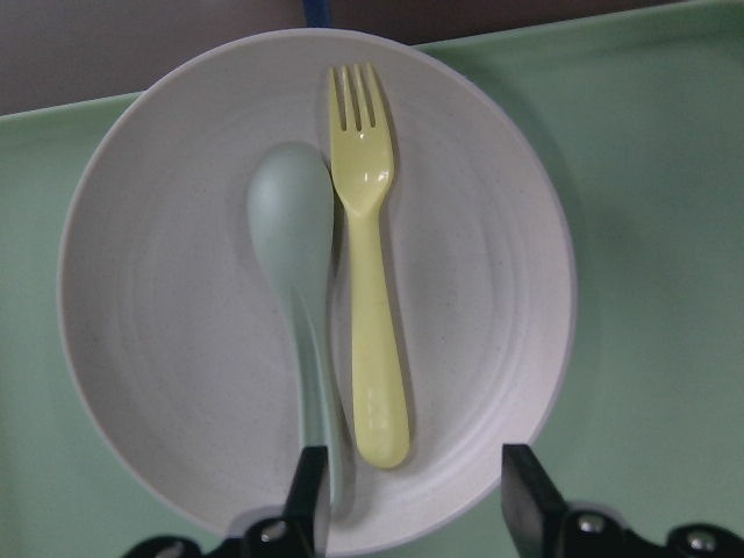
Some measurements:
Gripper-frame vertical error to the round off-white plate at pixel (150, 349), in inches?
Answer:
up: 0.8 in
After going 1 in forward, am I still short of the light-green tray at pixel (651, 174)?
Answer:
yep
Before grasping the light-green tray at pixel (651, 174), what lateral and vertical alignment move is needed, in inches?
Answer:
right: 3.9 in, then up: 3.7 in
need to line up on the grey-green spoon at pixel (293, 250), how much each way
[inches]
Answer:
left: 1.8 in, then up: 2.5 in
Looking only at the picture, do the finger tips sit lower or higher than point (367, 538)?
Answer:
higher
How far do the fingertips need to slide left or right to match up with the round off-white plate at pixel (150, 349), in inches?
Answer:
left: 4.3 in
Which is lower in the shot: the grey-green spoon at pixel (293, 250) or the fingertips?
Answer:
the fingertips
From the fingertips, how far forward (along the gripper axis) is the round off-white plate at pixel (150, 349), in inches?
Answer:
roughly 2.9 in
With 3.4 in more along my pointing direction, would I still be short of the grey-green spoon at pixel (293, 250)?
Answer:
nope
